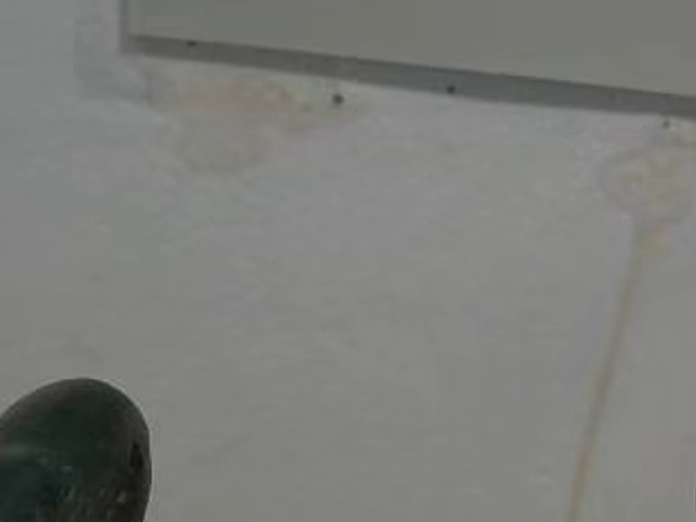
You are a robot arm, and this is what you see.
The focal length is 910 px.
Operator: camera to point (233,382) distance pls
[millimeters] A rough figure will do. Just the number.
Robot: 431
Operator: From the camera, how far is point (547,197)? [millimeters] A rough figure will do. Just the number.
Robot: 436
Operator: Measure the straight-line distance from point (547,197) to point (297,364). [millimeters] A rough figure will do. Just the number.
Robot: 143
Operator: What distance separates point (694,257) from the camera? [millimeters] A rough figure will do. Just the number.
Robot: 469
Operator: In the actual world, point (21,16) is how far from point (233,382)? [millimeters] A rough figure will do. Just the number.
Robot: 181
